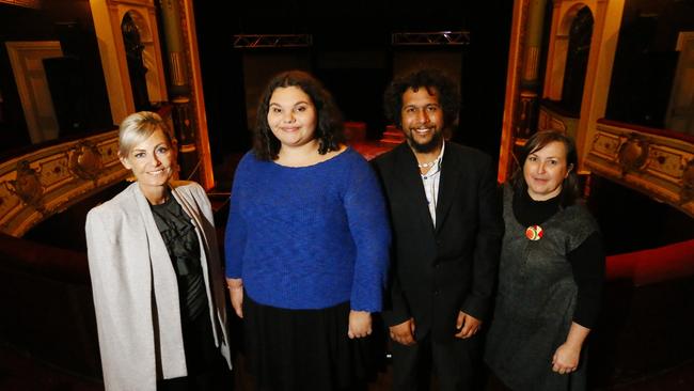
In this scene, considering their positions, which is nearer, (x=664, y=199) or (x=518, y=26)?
(x=664, y=199)

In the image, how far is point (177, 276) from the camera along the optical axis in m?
1.38

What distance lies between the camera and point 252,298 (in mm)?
1390

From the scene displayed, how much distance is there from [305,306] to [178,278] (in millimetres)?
439

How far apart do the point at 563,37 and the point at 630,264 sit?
6251 millimetres

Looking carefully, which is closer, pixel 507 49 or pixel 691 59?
pixel 691 59

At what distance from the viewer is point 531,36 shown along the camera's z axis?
6824 millimetres

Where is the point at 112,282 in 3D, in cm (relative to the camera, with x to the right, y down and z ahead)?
(-68, 25, 123)

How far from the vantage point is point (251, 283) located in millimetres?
1365

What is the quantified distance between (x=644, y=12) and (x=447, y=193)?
554 centimetres

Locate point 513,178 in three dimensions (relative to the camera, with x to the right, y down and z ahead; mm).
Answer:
(574, -57, 1456)

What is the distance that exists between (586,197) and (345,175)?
593cm

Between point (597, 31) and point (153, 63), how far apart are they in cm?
671

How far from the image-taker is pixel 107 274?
1221 millimetres

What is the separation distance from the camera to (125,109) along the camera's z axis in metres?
5.97

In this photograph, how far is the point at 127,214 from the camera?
1251 millimetres

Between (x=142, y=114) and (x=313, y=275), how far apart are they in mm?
699

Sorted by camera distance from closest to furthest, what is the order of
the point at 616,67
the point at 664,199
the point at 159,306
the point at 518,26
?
the point at 159,306 < the point at 664,199 < the point at 616,67 < the point at 518,26

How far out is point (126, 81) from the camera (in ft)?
19.5

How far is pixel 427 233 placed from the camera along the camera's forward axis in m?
1.38

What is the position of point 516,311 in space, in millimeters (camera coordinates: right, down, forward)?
(574, 393, 1430)

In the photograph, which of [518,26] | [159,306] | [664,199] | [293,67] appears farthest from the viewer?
[293,67]

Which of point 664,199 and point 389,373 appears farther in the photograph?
point 664,199
